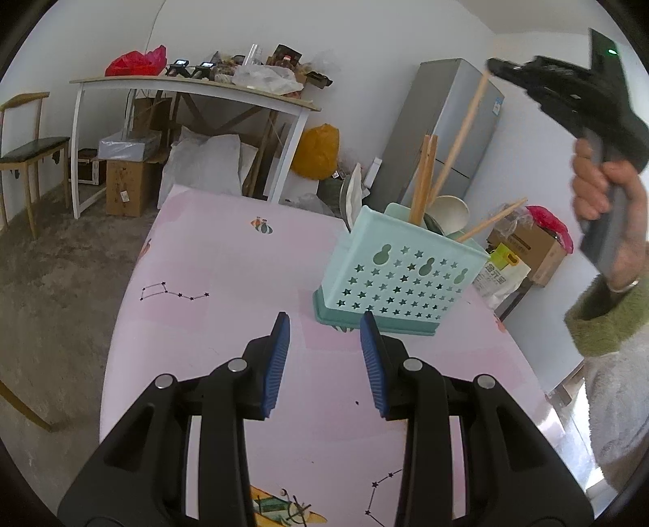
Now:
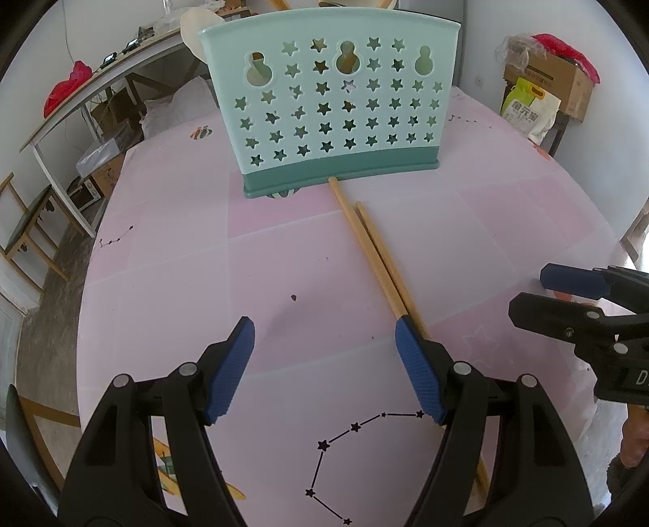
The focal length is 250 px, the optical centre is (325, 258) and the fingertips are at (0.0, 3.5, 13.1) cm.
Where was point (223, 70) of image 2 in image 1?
[365, 244]
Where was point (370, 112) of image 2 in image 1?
[417, 298]
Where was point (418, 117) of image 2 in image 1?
[438, 306]
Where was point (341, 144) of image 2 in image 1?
[391, 311]
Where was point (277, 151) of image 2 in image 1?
[356, 303]
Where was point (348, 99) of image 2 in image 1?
[411, 288]
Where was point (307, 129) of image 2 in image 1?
[381, 297]
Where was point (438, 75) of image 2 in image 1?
[462, 285]
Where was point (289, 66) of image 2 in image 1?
[398, 260]
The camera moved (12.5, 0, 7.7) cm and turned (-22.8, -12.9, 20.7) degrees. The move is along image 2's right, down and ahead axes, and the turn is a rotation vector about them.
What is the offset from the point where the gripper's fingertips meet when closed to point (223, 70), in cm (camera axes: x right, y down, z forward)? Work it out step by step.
Same point in image 1: (365, 244)
Lens distortion: too large to triangulate
Estimated depth ≈ 11.3 cm
Right of the camera ≈ -6.4 cm
Down from the camera ≈ -11.7 cm
From the fingertips = (right, down, depth) − fingertips = (-6.4, -11.7, 11.3) − (0.0, 3.5, 13.1) = (-6.4, -15.2, -1.8) cm
Between the fingers? no
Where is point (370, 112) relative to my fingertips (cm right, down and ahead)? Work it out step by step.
Same point in image 1: (417, 298)
Lens distortion: large, but it has little effect on this depth
With the camera's turn undone = (417, 298) rotated by (22.8, 12.9, -20.7) degrees = (484, 144)
Parallax in x = 484 − 370 = 114 px
Pixels from centre = 484 − 325 = 159 px
Depth = (focal length × move right − pixels from centre × move ahead) / parallax = (250 × 12.5 − 159 × 7.7) / 114 = (3125 − 1224.3) / 114 = 1900.7 / 114 = 16.7 cm
Right of the camera ≈ 3.5 cm
Down from the camera ≈ -11.3 cm
From the fingertips = (right, down, depth) − fingertips = (3.5, -11.3, 16.7) − (0.0, 3.5, 13.1) = (3.5, -14.8, 3.6) cm
Between the fingers? no
